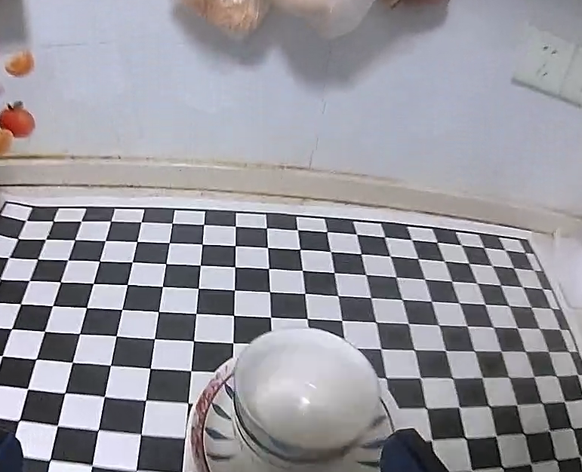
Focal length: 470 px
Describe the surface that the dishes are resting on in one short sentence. They rest on a flat surface with a black-and-white checkered pattern.
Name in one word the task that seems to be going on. Stacking
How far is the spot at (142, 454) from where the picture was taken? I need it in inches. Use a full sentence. In camera coordinates, the spot at (142, 454) has a depth of 15.7 in.
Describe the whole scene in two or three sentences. A white bowl sits upside down on a patterned plate, on a surface with a black-and-white checkered pattern. Behind it is a pale wall with fruit pictures at the left and a white outlet or switch plate at the upper right. Some bags appear to hang along the top edge.
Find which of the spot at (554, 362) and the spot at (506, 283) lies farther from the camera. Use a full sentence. Between the spot at (554, 362) and the spot at (506, 283), the object deeper in the scene is the spot at (506, 283).
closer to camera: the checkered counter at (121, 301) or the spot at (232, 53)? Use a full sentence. Between the spot at (232, 53) and the checkered counter at (121, 301), the nearer to the camera turns out to be the checkered counter at (121, 301).
